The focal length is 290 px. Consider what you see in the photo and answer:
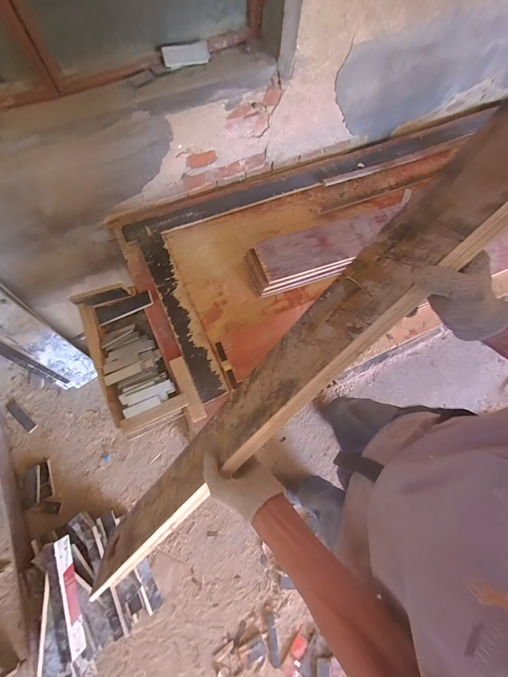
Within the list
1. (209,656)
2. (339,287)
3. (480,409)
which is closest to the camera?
(339,287)

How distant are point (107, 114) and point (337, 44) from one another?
653 mm

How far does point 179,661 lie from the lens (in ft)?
3.717

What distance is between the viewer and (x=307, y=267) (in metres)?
0.924

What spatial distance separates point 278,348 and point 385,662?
0.398 metres

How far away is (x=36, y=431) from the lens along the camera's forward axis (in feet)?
4.543

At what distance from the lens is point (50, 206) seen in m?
0.850

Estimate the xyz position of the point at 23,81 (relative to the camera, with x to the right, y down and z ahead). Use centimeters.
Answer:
(-53.8, -60.0, 67.0)

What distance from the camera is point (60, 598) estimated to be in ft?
3.351

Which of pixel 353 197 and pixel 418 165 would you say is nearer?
pixel 353 197

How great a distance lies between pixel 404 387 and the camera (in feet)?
5.059

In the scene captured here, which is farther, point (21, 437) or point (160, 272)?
point (21, 437)

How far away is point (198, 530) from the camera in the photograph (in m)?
1.299

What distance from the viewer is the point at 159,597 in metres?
1.166

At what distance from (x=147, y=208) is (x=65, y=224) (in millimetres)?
259

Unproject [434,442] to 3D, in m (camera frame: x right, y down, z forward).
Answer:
(0.204, 0.117, 0.325)

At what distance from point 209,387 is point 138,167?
70.5 cm

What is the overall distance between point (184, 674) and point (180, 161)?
1906 mm

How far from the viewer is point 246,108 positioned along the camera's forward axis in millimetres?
878

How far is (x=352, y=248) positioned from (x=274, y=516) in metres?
0.836

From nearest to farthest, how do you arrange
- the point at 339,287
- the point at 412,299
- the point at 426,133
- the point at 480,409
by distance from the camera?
the point at 412,299
the point at 339,287
the point at 426,133
the point at 480,409

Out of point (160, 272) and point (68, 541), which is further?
point (68, 541)

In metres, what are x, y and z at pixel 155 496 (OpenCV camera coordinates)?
(-0.232, 0.371, 0.673)
